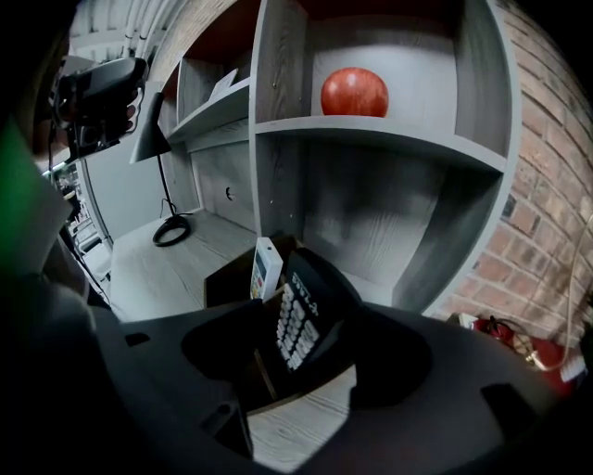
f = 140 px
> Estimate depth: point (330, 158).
24 centimetres
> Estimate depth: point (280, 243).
23 centimetres
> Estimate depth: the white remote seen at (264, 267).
16 centimetres
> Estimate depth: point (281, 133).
14 centimetres
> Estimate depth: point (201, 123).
25 centimetres
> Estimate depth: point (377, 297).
27 centimetres
